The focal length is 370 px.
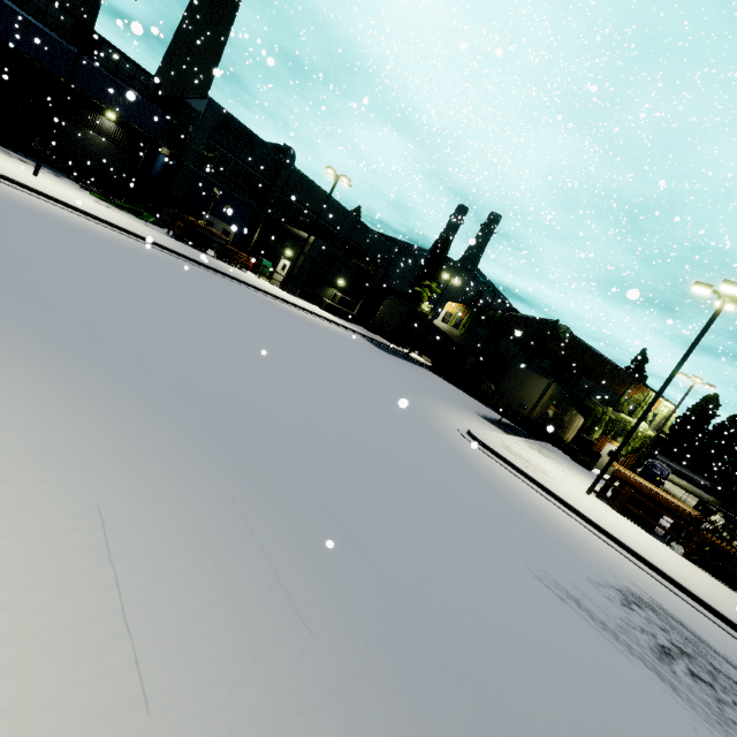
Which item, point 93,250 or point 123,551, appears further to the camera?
point 93,250

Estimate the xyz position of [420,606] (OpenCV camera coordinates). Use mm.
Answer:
(641, 2909, 4508)

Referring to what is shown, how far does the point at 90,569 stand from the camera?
2.92 metres

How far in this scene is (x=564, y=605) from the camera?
21.1ft

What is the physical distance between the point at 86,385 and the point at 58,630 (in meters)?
3.57

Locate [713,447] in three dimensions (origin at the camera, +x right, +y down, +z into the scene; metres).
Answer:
(50.22, 11.49, 53.66)

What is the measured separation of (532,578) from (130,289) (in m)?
11.8

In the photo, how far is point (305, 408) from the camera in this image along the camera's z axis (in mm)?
8727

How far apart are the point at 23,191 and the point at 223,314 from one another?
33.2ft

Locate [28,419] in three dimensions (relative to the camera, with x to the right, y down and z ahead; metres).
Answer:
(-3.69, 0.56, 4.00)

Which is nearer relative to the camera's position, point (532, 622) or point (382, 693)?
point (382, 693)

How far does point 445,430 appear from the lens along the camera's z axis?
47.6ft

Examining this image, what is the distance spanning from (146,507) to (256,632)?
1.66m

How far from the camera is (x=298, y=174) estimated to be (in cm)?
3422

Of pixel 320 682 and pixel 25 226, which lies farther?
pixel 25 226

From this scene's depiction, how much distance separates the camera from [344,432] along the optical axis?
859cm

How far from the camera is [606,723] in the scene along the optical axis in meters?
4.29

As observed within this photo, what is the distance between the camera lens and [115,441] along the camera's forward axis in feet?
14.4

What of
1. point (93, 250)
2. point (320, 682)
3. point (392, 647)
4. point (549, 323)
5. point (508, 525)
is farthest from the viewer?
point (549, 323)

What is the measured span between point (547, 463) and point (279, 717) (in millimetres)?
18521

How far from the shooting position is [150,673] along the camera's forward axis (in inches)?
98.3

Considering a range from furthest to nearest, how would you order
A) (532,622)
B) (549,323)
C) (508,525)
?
(549,323)
(508,525)
(532,622)

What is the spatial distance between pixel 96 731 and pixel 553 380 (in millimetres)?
23228
